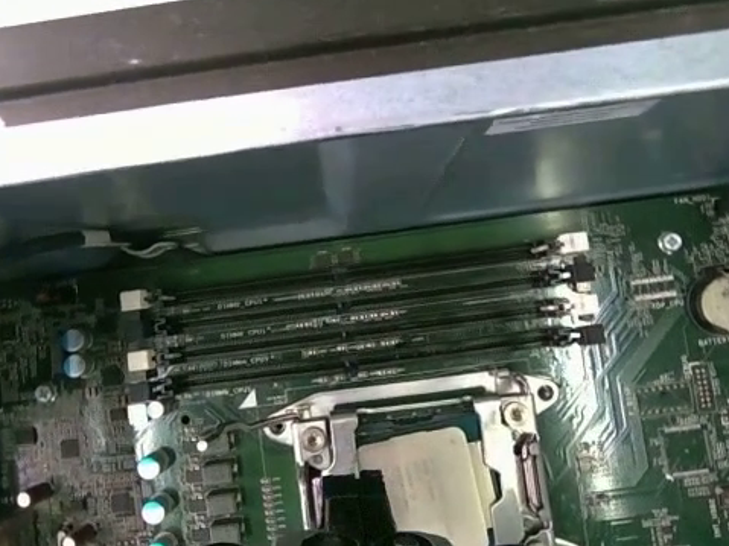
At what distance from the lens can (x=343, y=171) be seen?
5.20 inches

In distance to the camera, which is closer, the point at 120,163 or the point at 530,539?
the point at 120,163

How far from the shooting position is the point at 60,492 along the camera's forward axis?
20.6 centimetres

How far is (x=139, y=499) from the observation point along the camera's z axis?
0.207 metres

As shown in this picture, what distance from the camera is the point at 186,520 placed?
20.7 centimetres

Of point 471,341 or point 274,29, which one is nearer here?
point 274,29

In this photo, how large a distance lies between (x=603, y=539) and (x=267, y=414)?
123mm

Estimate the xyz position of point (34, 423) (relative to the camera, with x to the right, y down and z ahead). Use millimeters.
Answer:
(-118, 54, 208)

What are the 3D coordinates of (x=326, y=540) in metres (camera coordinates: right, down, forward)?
(-0.007, 0.050, 0.112)

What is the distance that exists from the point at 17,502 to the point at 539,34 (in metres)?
0.224

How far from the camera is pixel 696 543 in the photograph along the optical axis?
0.702 ft

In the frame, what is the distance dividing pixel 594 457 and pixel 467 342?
0.192 feet

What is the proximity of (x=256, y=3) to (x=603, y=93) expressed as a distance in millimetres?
40

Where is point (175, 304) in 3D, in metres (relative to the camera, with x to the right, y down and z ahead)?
(-0.067, 0.011, 0.209)

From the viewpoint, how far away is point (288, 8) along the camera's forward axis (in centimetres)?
6.7

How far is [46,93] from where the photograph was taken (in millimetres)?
66

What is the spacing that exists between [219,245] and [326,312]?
0.044 metres

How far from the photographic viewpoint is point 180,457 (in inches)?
8.21

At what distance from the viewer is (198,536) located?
20.6 centimetres

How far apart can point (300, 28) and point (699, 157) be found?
141 millimetres
